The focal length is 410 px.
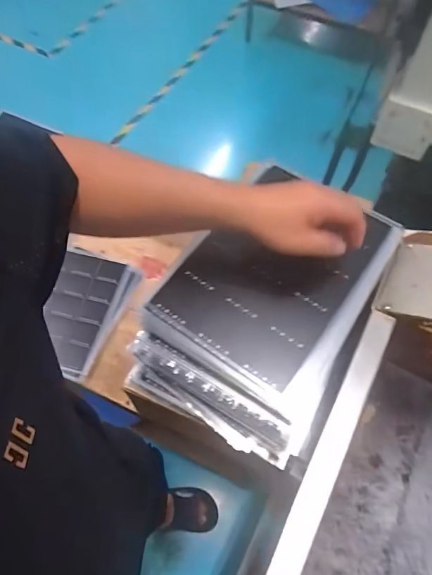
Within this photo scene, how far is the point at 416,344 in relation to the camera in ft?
1.621

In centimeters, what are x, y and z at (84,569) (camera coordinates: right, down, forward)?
(-13.0, 28.0, 40.5)

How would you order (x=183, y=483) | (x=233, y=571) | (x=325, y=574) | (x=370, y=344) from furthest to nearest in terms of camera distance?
(x=183, y=483)
(x=233, y=571)
(x=325, y=574)
(x=370, y=344)

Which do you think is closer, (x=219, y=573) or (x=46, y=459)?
(x=46, y=459)

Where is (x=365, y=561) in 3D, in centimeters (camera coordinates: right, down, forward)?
(22.8, 41.9, 62.2)

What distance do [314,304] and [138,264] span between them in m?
0.551

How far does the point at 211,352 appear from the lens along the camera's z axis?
17.03 inches

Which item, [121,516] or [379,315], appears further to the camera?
[379,315]

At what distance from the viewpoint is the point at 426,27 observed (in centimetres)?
82.7

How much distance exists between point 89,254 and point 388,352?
0.663 metres

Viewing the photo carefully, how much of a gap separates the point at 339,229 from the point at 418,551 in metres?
0.553

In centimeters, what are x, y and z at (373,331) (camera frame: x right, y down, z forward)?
(18.3, 5.1, 47.3)

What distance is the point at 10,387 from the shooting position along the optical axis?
407 mm

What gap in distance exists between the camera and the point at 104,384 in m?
0.771

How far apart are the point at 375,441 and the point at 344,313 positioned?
1.205 feet

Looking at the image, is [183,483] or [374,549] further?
[183,483]

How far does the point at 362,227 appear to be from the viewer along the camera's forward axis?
408 millimetres

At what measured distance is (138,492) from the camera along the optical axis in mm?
433

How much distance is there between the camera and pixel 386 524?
64.7 cm

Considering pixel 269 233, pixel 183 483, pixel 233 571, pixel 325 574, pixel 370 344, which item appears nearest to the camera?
pixel 269 233

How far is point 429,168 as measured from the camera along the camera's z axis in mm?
1161

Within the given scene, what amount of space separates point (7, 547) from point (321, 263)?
44.0 cm

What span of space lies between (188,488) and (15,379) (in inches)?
37.01
